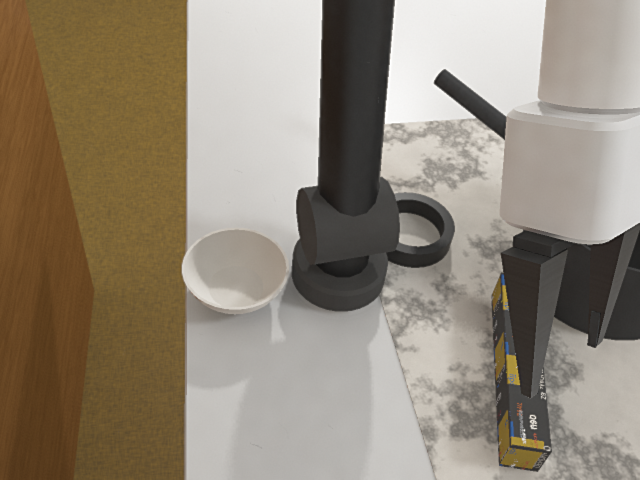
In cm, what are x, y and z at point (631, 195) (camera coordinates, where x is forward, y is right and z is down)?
(32.9, 14.1, -2.0)

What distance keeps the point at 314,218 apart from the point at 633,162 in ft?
1.353

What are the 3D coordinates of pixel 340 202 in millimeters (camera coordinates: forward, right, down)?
(707, 20, -36)

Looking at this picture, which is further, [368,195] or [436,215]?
[436,215]

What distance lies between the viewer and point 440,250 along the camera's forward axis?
2.728ft

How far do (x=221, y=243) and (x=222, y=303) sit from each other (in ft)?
0.233

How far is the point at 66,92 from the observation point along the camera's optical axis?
7.529 ft

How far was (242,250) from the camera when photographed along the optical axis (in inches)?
32.18

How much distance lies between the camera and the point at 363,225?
2.361ft

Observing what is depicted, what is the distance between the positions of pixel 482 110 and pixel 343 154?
0.798 feet

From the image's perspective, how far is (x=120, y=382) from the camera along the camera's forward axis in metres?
1.626

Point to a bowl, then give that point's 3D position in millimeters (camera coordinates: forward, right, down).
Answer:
(235, 270), at (813, -94, 34)

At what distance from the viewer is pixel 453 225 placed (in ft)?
2.815

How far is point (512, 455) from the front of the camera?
2.184ft

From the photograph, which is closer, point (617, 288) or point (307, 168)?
point (617, 288)

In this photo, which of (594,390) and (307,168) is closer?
(594,390)

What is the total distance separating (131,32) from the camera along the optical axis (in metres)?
2.546

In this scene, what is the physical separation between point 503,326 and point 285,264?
0.774 feet
